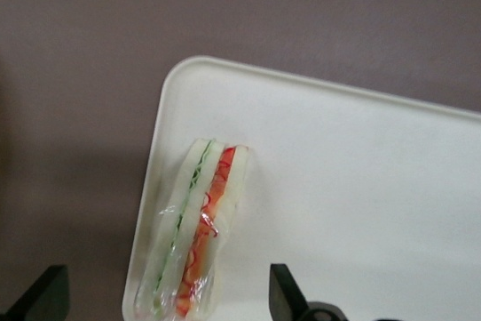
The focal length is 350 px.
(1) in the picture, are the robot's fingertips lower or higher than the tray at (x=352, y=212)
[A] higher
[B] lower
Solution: [B]
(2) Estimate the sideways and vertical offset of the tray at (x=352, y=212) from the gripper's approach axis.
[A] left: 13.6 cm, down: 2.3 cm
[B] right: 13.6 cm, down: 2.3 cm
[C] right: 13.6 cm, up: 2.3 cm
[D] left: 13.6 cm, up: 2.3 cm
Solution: [B]
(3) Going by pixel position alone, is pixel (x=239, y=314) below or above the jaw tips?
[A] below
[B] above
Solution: [A]
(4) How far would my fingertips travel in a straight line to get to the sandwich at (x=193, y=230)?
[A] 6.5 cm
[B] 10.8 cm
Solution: [B]
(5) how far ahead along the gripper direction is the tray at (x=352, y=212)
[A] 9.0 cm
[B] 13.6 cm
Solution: [B]
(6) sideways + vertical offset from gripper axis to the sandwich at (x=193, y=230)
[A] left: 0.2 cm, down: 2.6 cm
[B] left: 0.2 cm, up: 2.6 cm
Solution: [A]
